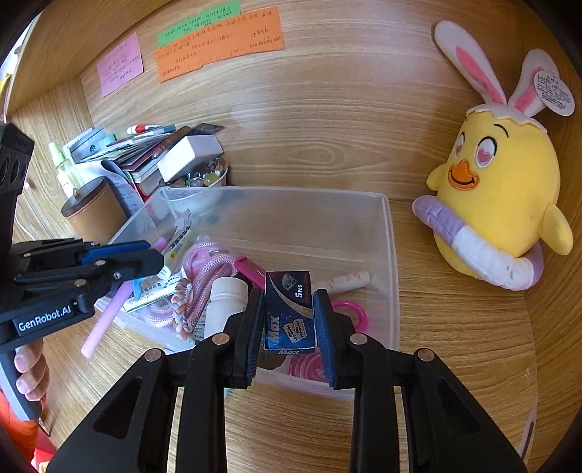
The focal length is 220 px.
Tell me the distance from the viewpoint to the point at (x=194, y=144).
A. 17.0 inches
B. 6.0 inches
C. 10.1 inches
C.
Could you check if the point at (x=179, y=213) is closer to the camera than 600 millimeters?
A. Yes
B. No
A.
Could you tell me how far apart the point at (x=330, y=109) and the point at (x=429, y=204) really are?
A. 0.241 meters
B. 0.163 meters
B.
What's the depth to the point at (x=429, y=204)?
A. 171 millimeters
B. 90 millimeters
A.
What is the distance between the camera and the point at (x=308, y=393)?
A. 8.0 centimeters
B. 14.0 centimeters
B.
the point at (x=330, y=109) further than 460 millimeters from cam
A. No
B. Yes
A.
